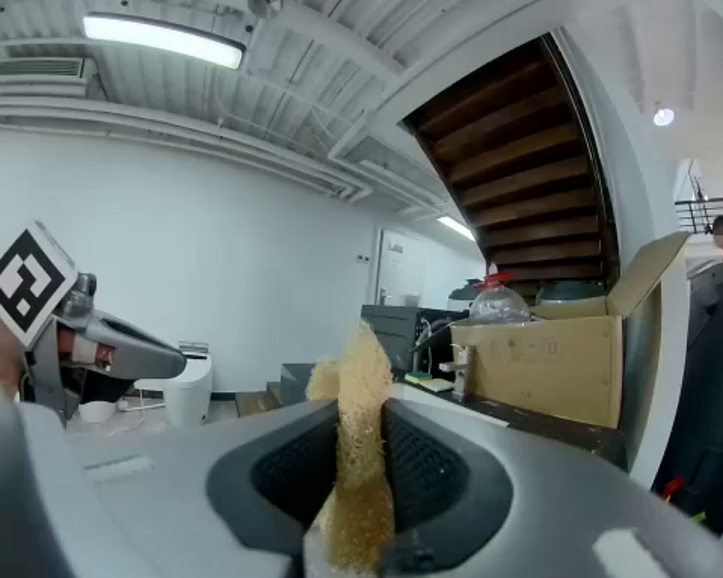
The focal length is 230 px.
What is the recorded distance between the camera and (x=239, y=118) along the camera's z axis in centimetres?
181.2

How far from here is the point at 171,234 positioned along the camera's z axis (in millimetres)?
1867

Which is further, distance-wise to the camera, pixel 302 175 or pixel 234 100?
pixel 302 175

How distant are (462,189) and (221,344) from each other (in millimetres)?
2948

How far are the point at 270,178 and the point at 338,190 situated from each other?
2.876ft

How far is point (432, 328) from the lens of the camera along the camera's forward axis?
1.130m

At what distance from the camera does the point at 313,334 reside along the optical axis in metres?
2.729

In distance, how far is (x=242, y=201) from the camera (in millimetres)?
2273

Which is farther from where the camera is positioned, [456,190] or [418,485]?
[456,190]

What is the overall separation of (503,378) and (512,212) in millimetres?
1884

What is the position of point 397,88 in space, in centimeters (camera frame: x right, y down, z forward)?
(25.3, -144.1, 130.4)

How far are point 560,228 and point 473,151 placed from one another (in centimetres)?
106.7

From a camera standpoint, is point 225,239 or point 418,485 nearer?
point 418,485

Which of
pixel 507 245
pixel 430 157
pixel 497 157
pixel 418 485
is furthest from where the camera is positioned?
pixel 507 245

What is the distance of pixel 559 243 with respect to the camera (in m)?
1.800

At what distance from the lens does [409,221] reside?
3698 millimetres

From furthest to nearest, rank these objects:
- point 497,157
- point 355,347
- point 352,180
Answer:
point 352,180 → point 497,157 → point 355,347

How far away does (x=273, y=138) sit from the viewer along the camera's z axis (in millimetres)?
2187

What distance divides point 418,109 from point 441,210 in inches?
69.26

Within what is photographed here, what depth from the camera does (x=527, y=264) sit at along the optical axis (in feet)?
7.240

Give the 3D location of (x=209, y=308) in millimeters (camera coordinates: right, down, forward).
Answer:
(-1558, 203, 2083)

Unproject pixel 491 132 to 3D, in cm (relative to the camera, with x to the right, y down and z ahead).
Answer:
(100.2, -121.9, 140.8)

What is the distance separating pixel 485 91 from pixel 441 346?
5.844 feet
